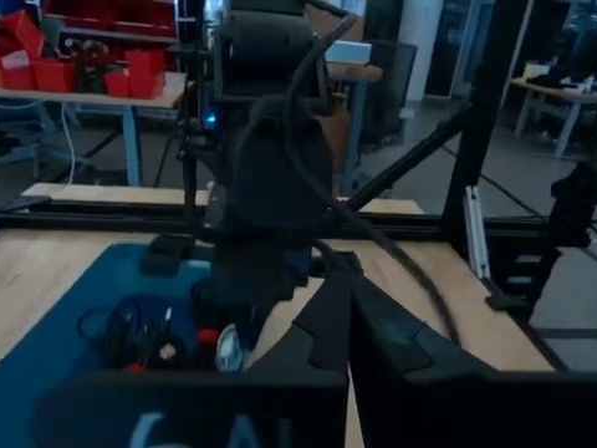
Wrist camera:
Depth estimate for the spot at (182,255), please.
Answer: I'd say 34.3 cm.
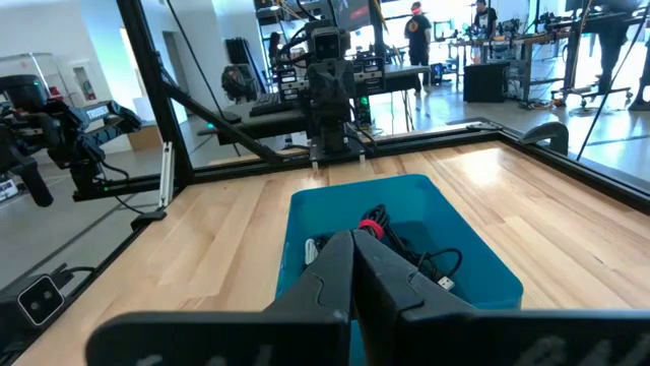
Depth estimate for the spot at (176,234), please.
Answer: I'd say 53.9 cm.
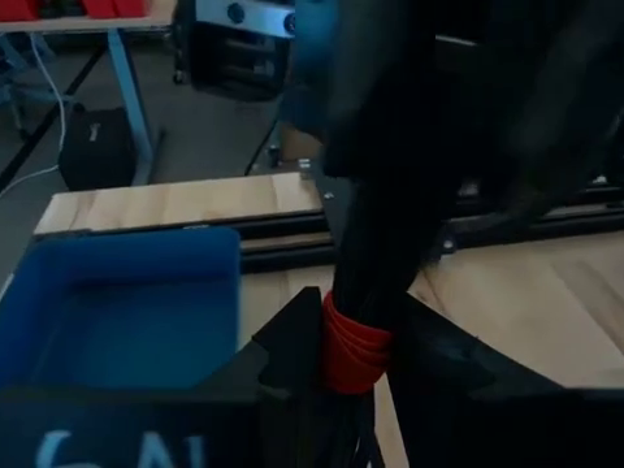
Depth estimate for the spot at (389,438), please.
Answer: I'd say 30.6 cm.
